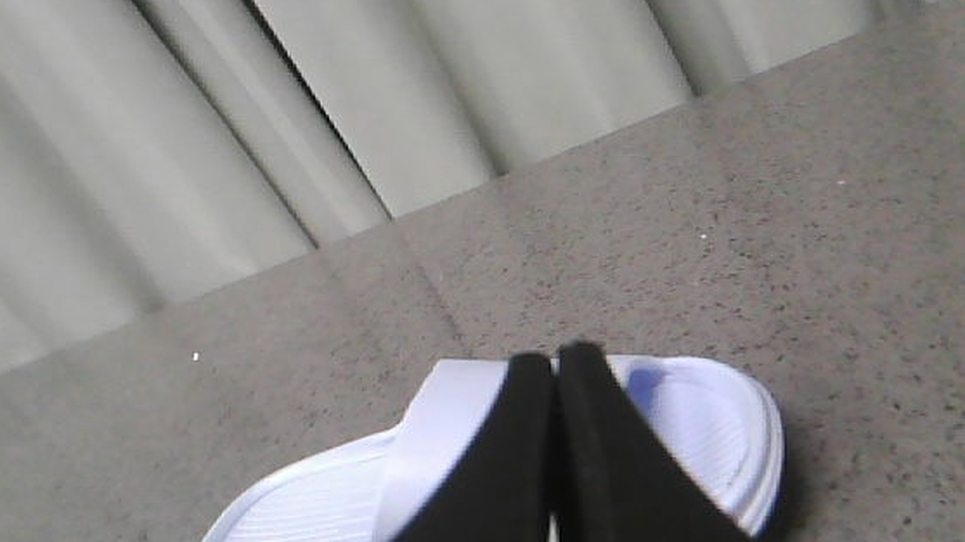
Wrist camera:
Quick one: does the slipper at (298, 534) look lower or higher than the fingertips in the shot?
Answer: lower
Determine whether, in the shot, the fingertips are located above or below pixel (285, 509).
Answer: above
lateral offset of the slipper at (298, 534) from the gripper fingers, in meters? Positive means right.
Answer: -0.101
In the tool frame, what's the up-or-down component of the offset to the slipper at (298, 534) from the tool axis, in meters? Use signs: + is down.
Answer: +0.180
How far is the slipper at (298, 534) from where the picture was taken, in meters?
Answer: 0.339
